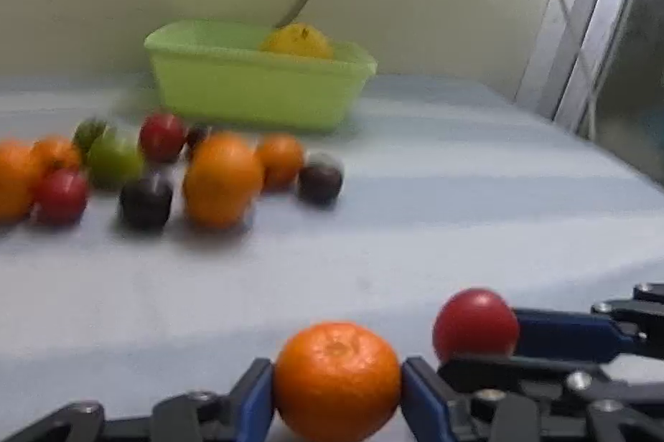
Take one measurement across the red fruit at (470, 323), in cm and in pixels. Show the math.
Physical size ~ 2.9 cm
Edge pixels: (433, 328), (516, 318)
Size in pixels = sqrt((516 - 433)**2 + (328 - 318)**2) = 84 px
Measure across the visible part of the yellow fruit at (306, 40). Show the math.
Physical size ~ 5.6 cm
Edge pixels: (269, 36), (332, 44)
Size in pixels = sqrt((332 - 269)**2 + (44 - 36)**2) = 64 px
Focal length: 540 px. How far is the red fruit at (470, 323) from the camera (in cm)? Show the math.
Distance = focal length * physical size / size in pixels = 540 * 2.9 / 84 = 18.6 cm
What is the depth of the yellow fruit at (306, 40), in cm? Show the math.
Distance = focal length * physical size / size in pixels = 540 * 5.6 / 64 = 47.2 cm
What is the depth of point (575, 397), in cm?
13.3
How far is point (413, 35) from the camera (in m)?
0.607
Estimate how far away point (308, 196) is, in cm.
29.6
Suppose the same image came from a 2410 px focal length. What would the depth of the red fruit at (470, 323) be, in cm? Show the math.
Distance = focal length * physical size / size in pixels = 2410 * 2.9 / 84 = 83.2 cm
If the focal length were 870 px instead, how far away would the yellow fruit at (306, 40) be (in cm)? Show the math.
Distance = focal length * physical size / size in pixels = 870 * 5.6 / 64 = 76.1 cm
